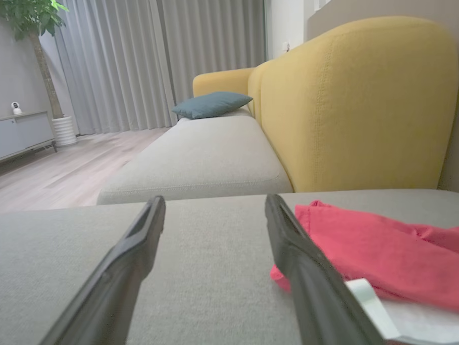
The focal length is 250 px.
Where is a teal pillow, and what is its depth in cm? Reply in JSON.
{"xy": [205, 106], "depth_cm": 171.6}
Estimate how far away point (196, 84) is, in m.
2.880
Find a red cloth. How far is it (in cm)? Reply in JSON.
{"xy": [432, 265], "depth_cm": 21.7}
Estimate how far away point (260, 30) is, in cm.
331.6
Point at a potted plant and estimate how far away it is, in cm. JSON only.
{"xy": [26, 5], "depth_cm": 263.5}
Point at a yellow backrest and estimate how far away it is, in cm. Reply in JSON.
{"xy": [360, 87], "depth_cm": 48.6}
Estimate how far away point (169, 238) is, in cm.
35.1
